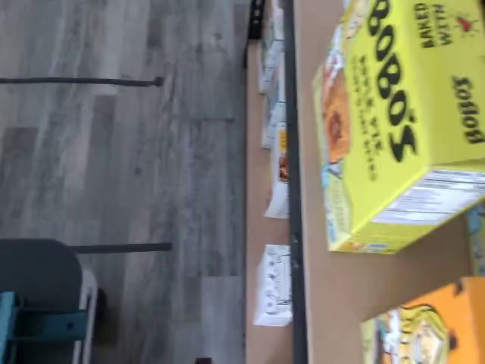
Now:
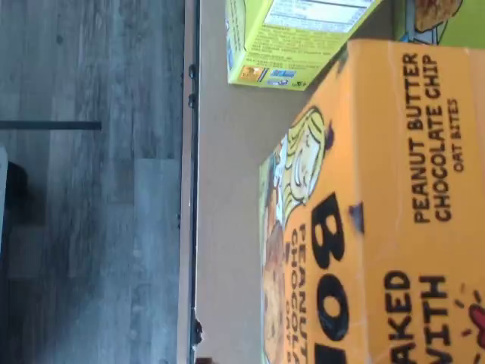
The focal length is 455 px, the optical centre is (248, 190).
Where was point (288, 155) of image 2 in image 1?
[402, 331]
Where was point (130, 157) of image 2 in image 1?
[197, 275]
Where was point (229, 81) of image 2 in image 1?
[331, 249]
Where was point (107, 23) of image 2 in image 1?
[178, 155]
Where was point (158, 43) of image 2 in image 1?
[222, 171]
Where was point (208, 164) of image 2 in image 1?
[317, 321]
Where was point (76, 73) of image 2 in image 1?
[150, 201]
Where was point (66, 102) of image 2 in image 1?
[141, 227]
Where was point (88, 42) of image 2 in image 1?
[161, 173]
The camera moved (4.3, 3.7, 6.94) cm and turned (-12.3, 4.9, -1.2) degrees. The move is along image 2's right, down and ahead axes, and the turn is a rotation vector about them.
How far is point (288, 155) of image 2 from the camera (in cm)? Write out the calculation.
Same point in image 1: (402, 331)
Lens distortion: small
Corrected for the turn = (402, 331) rotated by (12.3, -4.9, 1.2) degrees = (352, 230)
Disparity in y = 230 - 155 = 75 px
Pixels from centre = 230 - 190 = 40 px
Depth = (focal length * move down - pixels from centre * move ahead) / disparity = (455 * 3.7 - 40 * 6.94) / 75 = (1683.5 - 277.6) / 75 = 1405.9 / 75 = 18.7 cm
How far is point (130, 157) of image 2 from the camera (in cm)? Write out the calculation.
Same point in image 1: (197, 275)
Lens distortion: small
Corrected for the turn = (197, 275) rotated by (12.3, -4.9, 1.2) degrees = (157, 175)
Disparity in x = 157 - 130 = 27 px
Pixels from centre = 157 - 248 = -91 px
Depth = (focal length * move right - pixels from centre * move ahead) / disparity = (455 * 4.3 - (-91) * 6.94) / 27 = (1956.5 - (-631.54)) / 27 = 2588.04 / 27 = 95.9 cm
